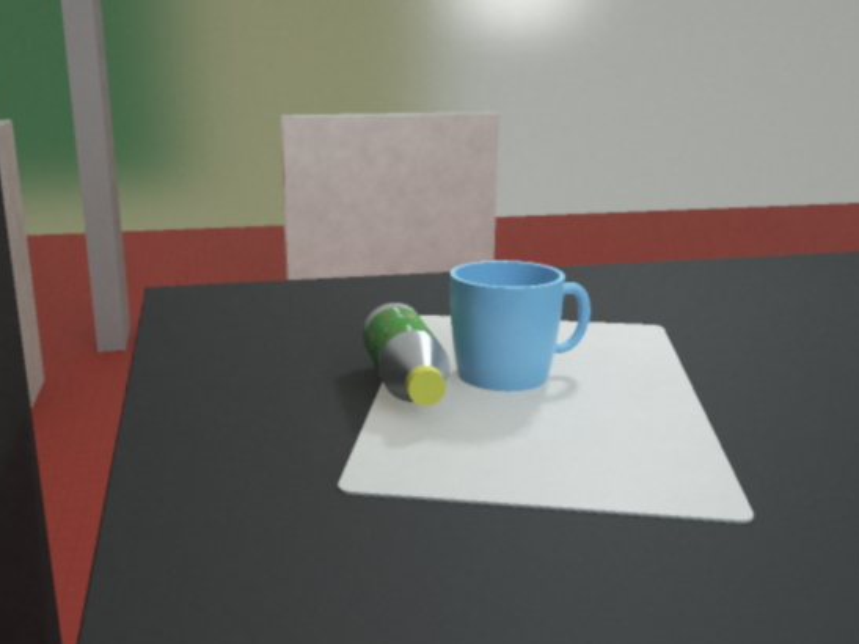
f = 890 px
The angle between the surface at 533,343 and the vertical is 5 degrees.
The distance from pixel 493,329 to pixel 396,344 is 3.4 inches.
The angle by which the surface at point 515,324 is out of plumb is 3 degrees.
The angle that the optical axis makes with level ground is 17 degrees.
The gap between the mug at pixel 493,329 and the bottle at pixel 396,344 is 0.6 inches.
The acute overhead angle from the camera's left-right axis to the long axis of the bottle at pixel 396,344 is 77 degrees.
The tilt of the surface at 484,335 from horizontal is 86 degrees.
